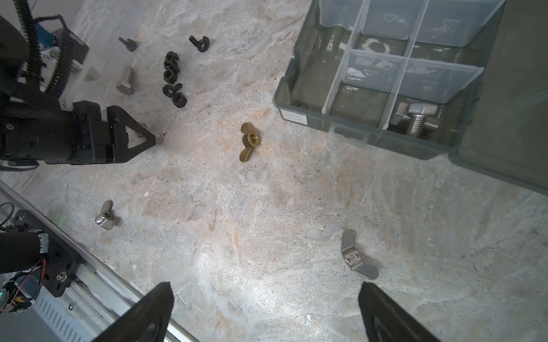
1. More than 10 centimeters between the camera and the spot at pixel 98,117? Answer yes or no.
yes
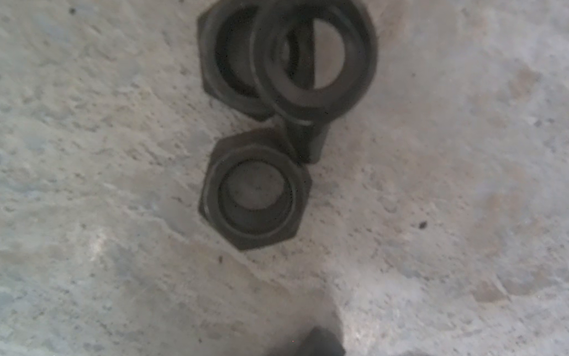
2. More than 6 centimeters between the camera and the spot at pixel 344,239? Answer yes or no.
yes
